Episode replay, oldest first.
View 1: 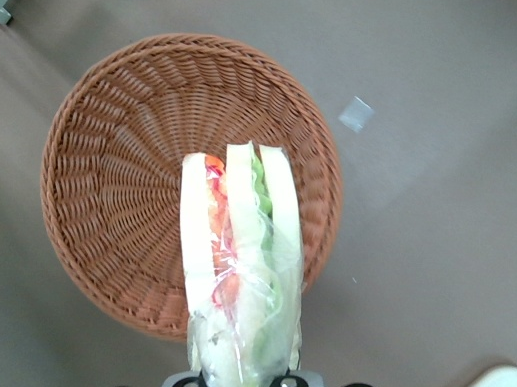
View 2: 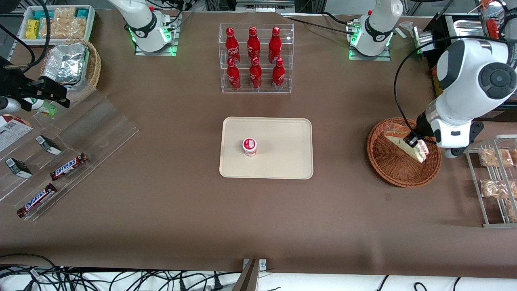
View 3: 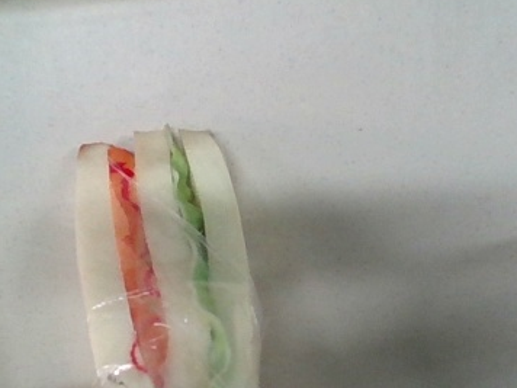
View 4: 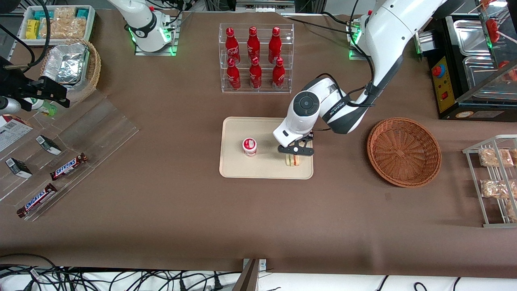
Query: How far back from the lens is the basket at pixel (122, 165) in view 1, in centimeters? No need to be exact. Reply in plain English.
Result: From the lens, the basket at pixel (122, 165) in view 1 is about 42 cm away.
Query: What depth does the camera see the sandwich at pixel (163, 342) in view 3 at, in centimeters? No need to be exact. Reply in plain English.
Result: The distance from the camera to the sandwich at pixel (163, 342) in view 3 is 14 cm.
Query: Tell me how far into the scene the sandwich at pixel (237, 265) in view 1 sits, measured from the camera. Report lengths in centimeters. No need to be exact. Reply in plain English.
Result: The range from the camera to the sandwich at pixel (237, 265) in view 1 is 14 cm.
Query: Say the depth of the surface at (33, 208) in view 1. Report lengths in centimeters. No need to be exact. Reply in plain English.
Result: The range from the camera to the surface at (33, 208) in view 1 is 45 cm.
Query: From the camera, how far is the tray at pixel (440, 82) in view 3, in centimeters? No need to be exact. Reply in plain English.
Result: Along the camera's viewing axis, the tray at pixel (440, 82) in view 3 is 20 cm out.
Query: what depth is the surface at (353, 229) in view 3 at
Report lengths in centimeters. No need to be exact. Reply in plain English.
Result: The z-distance from the camera to the surface at (353, 229) in view 3 is 21 cm.
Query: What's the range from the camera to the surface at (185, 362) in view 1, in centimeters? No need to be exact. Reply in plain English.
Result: The surface at (185, 362) in view 1 sits 44 cm from the camera.
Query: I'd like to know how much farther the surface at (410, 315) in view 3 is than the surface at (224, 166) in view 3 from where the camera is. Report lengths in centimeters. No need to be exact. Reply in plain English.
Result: The difference in camera distance, the surface at (410, 315) in view 3 minus the surface at (224, 166) in view 3, is 3 cm.
